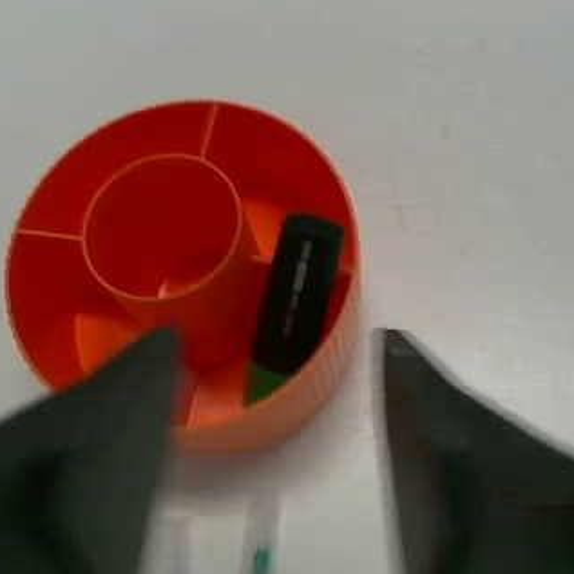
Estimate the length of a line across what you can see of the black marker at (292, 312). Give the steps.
True size ≈ 2.5 cm
Edges: (261, 305), (323, 320)
Size in pixels = √((323 - 261)² + (320 - 305)²) = 64 px
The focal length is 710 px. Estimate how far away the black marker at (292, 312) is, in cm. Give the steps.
Depth = focal length · true size / size in pixels = 710 · 2.5 / 64 = 27.7 cm
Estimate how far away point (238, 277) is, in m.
0.278
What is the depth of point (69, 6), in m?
0.482
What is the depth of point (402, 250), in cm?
38.4
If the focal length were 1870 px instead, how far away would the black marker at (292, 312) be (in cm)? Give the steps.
Depth = focal length · true size / size in pixels = 1870 · 2.5 / 64 = 73.0 cm
